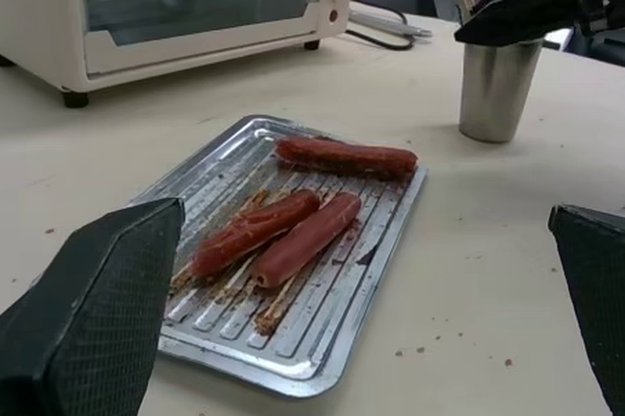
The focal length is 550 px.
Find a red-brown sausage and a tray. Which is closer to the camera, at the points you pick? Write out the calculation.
Red-brown sausage: pixel (313, 154), depth ≈ 36.5 cm
Tray: pixel (285, 337), depth ≈ 23.0 cm
Comparison: 23.0 < 36.5
Closer: tray
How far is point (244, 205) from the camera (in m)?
0.318
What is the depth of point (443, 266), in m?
0.296
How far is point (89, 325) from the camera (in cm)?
6.5
